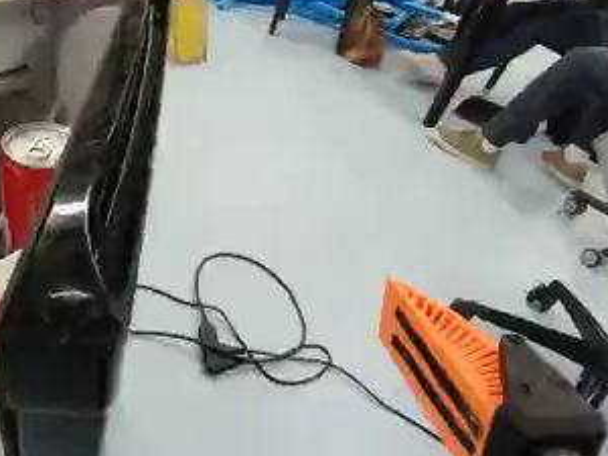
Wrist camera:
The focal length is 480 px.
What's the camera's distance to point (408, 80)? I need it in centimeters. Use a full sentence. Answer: From where the picture was taken, point (408, 80) is about 303.1 centimeters away.
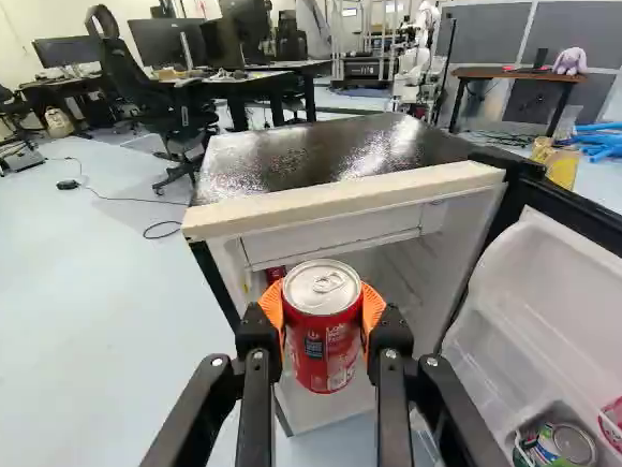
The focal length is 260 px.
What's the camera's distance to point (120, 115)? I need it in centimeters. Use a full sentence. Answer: From where the picture was taken, point (120, 115) is about 486.3 centimeters away.
